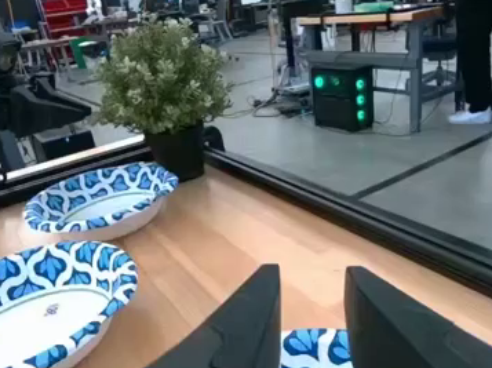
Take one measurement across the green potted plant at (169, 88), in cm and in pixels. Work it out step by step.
Actual size ≈ 15.9 cm
Edges: (112, 46), (211, 119)
Size in pixels = sqrt((211 - 112)^2 + (119 - 46)^2) = 123 px
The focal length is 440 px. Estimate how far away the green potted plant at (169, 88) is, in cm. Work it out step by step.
Depth = focal length * actual size / size in pixels = 440 * 15.9 / 123 = 56.9 cm
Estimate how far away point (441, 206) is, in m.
2.35
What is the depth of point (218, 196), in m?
0.60
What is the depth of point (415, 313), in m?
0.08
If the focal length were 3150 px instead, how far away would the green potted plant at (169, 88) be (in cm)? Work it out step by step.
Depth = focal length * actual size / size in pixels = 3150 * 15.9 / 123 = 407.2 cm
